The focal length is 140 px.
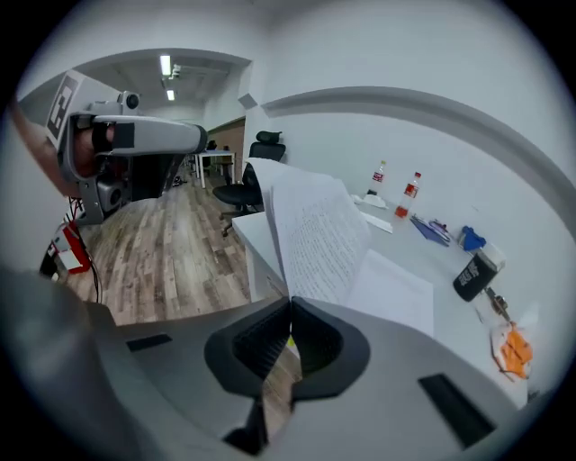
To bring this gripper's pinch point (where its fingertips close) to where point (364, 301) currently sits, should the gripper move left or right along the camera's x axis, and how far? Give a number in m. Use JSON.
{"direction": "right", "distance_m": 0.134}

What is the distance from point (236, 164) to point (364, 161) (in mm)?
2794

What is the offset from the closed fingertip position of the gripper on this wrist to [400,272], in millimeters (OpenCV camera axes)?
(268, 43, 156)

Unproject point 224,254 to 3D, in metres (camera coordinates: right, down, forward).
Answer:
(-0.632, 0.226, 1.256)

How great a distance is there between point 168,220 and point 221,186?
3.106ft

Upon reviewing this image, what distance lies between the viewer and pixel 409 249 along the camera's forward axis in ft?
1.153

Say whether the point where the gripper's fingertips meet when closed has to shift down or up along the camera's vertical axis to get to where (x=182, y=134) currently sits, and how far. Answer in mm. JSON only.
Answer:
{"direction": "up", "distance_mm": 128}

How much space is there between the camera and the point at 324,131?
1088 mm

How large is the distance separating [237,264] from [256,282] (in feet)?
2.764

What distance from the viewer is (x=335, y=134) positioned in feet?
3.354

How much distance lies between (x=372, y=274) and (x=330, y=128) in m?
1.299

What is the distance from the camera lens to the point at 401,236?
42.0 centimetres

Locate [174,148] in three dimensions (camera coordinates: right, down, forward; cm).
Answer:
(-8.9, -6.5, 7.7)

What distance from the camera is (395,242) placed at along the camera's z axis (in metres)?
0.376

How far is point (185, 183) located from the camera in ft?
9.282

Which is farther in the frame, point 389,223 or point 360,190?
point 360,190

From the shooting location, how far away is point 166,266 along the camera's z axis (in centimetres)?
98.8

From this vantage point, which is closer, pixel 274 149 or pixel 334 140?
pixel 334 140

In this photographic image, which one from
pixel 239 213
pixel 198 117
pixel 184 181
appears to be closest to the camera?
pixel 239 213

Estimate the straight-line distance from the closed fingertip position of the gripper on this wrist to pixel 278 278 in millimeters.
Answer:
122

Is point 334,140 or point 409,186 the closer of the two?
point 409,186

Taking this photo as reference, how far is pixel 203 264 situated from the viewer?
3.643ft

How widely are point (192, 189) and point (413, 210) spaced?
3542mm

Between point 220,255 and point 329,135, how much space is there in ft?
4.990

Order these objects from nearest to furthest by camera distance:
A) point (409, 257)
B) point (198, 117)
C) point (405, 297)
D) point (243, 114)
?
point (405, 297) < point (409, 257) < point (243, 114) < point (198, 117)

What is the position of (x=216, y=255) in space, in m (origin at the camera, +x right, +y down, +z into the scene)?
(-0.707, 0.233, 1.228)

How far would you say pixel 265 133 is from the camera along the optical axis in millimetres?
1471
